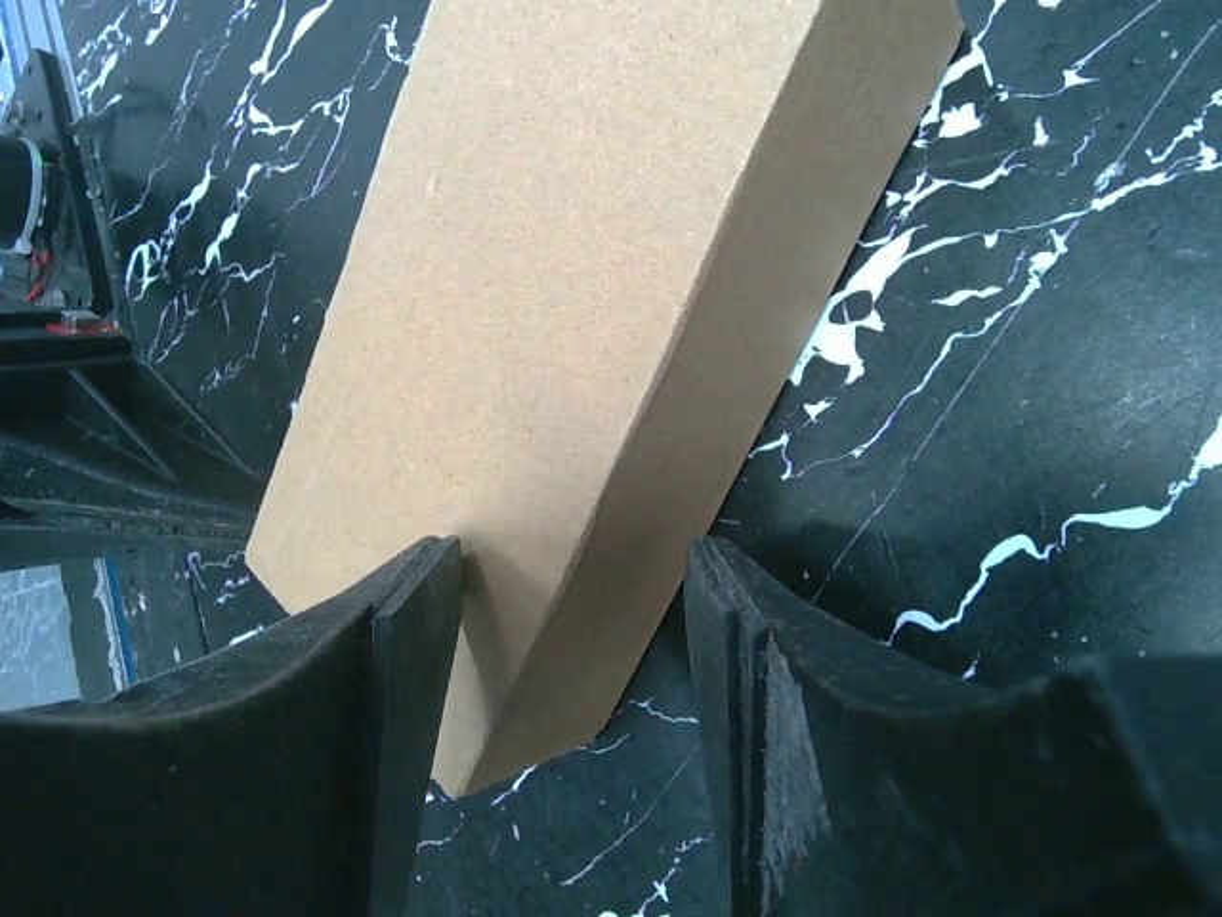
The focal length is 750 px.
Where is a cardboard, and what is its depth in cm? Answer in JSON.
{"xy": [625, 191], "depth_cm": 13.2}
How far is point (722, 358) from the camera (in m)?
0.142
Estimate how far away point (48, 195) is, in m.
0.405
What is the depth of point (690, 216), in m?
0.125
